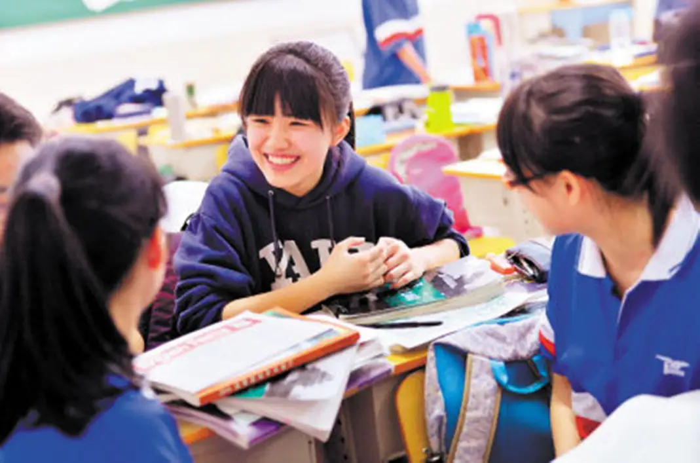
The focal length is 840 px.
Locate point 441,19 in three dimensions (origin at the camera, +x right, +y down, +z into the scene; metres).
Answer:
(0.72, -1.68, 6.62)

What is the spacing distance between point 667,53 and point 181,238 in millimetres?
1206

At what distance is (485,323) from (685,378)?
0.40 m

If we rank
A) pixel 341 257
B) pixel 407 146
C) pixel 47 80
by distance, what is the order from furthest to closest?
pixel 47 80 → pixel 407 146 → pixel 341 257

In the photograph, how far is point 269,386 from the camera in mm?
1298

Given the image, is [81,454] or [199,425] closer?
[81,454]

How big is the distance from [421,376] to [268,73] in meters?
0.73

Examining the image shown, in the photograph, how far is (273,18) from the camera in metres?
6.10

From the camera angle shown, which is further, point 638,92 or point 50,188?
point 638,92

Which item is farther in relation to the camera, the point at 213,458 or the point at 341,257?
the point at 341,257

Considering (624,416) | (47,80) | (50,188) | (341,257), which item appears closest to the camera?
(50,188)

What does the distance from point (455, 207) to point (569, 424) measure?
1.84 metres

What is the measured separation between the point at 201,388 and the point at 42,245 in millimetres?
400

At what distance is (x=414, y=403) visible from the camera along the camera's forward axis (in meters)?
1.53

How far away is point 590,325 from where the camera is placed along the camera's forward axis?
143 centimetres

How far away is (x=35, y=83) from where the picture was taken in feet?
18.2

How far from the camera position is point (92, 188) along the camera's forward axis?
1006 millimetres

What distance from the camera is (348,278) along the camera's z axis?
1758 mm

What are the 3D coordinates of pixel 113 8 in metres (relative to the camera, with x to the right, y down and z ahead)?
(-1.59, -1.50, 5.62)

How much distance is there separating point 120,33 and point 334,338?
483 cm

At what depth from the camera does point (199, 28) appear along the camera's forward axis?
5918mm

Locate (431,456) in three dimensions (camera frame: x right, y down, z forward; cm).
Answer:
(15, 41, 153)

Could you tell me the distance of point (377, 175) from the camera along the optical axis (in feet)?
6.61
